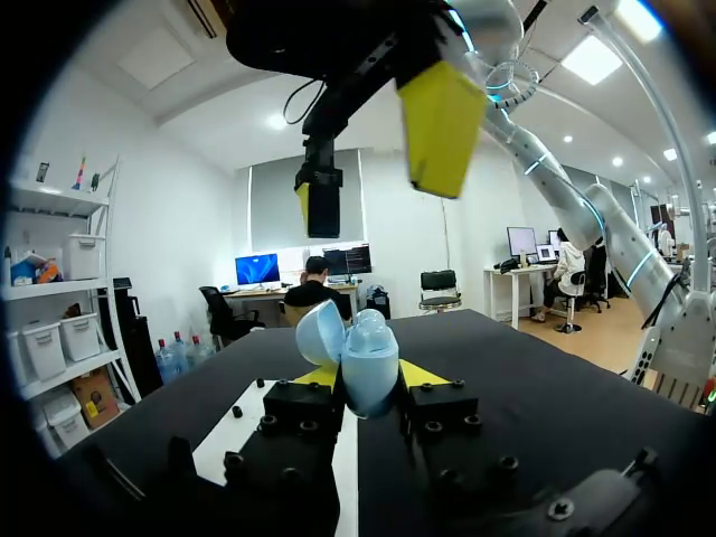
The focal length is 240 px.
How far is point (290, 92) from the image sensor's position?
1.52m

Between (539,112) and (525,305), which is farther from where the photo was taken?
(525,305)

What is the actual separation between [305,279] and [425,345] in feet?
4.77

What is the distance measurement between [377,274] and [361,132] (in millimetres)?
1723

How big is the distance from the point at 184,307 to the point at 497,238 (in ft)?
11.73

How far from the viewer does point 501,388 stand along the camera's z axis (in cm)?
23.4

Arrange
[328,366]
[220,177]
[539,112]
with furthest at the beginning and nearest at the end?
[220,177] > [539,112] > [328,366]

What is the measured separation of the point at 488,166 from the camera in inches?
100.21

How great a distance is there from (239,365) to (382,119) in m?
2.62

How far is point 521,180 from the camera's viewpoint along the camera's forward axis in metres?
2.62

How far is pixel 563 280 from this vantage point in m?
1.76

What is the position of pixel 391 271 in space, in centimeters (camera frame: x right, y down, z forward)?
(25.7, -2.1, 276.9)

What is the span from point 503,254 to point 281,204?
9.500ft

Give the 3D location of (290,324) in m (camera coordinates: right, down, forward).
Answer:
(-0.606, 0.399, 1.713)

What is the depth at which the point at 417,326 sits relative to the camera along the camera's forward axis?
581mm

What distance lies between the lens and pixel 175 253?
1744 millimetres

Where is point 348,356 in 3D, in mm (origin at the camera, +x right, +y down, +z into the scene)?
(-8, 32, 86)

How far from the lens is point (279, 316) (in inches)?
102.00

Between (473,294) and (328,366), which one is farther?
(473,294)

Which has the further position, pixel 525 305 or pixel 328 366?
pixel 525 305

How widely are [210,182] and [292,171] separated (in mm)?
1121

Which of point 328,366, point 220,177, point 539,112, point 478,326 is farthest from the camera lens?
point 220,177

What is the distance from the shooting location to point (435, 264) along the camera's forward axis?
9.035 ft
